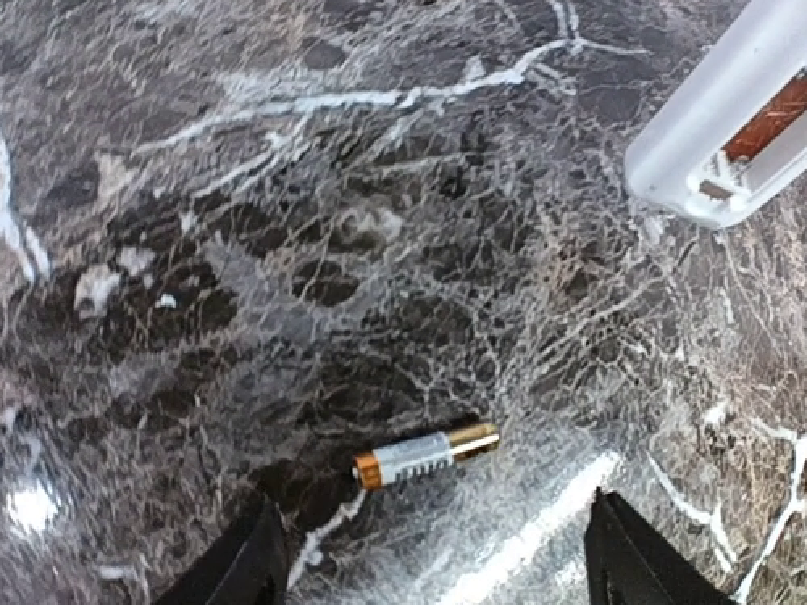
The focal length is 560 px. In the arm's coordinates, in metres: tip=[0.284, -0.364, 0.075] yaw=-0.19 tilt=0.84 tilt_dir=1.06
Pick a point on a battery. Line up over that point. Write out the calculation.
Battery: at (423, 455)
Going straight down, the gripper lands at: (365, 494)
Error right in the image ≈ 0.015 m
Error up in the image ≈ 0.012 m
Image right, in the arm's axes = (cos(yaw), sin(yaw)) = (cos(-0.19), sin(-0.19)) = (0.982, -0.189)
Image up, in the arm's axes = (-sin(yaw), cos(yaw)) = (0.189, 0.982)
Move = error right × image right + error up × image up = 0.015 × (0.982, -0.189) + 0.012 × (0.189, 0.982) = (0.017, 0.009) m
Target = tip + move = (0.284, -0.364) + (0.017, 0.009) = (0.301, -0.355) m
Length of the move = √(0.017² + 0.009²) = 0.019 m
Lined up already (within 0.02 m)? 0.019 < 0.02, so yes
